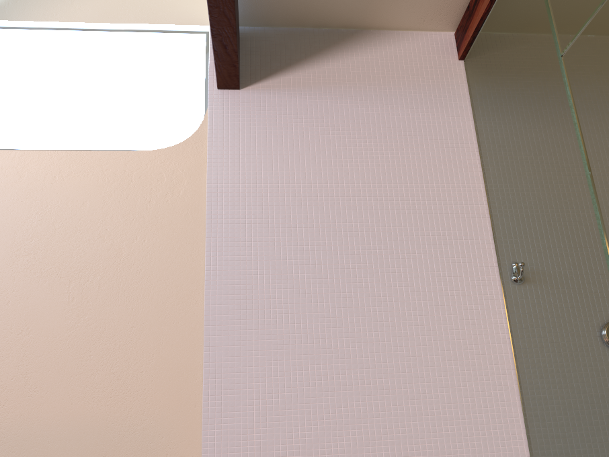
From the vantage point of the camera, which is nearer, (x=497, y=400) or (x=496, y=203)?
(x=497, y=400)

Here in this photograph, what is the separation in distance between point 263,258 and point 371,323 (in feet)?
1.47

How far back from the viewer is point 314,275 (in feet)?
6.95

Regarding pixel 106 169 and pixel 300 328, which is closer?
pixel 300 328

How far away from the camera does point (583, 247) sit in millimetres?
1605

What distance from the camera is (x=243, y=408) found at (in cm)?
193

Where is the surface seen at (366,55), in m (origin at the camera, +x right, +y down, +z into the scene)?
(0.26, -0.73, 2.56)

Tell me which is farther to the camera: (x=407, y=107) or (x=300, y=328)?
(x=407, y=107)

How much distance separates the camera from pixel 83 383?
1.93 m

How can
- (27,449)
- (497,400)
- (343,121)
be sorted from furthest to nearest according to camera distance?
(343,121) → (497,400) → (27,449)

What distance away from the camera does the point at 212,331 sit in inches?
79.3

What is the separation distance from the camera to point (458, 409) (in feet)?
6.49

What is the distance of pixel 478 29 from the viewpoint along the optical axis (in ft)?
7.87

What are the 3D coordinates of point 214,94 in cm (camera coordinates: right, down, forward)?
(-36, -53, 241)

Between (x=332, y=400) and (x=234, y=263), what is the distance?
585 millimetres

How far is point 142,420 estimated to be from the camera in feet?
6.23

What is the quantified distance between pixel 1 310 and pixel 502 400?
1.71 metres

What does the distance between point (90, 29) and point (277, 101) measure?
0.85 meters

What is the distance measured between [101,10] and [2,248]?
111 cm

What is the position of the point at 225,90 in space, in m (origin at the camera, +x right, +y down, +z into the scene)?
(-0.32, -0.55, 2.43)

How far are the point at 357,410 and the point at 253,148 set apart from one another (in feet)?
3.46

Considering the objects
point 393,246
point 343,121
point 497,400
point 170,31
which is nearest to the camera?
point 497,400

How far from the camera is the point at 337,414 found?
194 centimetres
